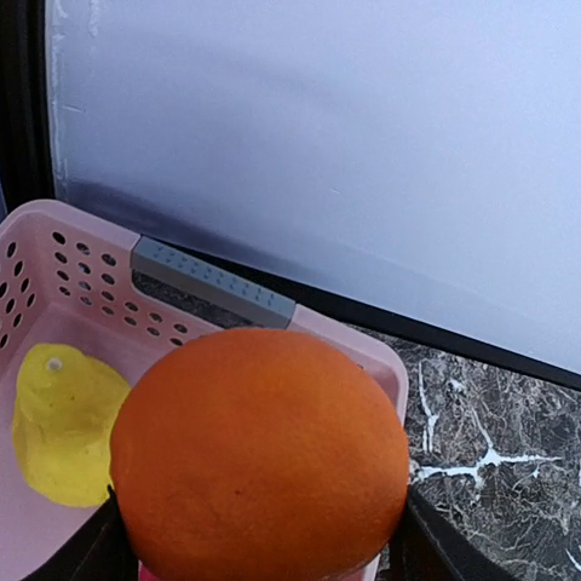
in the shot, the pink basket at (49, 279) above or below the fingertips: above
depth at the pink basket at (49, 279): 22.1 centimeters
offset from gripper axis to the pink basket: left: 12.2 centimeters; up: 0.4 centimeters
